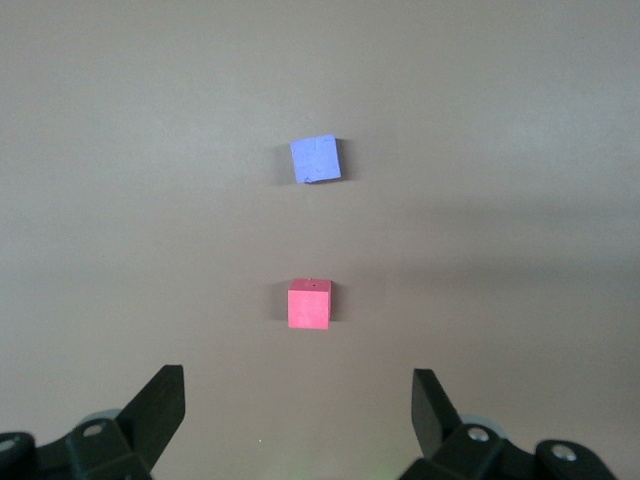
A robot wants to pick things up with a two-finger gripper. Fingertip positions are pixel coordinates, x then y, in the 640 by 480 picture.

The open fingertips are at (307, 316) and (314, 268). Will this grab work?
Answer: No

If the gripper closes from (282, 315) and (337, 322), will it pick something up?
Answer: Yes

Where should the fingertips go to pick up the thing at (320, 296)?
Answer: [[285, 301], [337, 303]]

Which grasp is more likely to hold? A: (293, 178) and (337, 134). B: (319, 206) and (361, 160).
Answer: A

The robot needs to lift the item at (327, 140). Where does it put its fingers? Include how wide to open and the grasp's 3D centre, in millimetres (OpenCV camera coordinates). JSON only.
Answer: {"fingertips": [[289, 165], [345, 155]], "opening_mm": 82, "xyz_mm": [-8, -122, 561]}

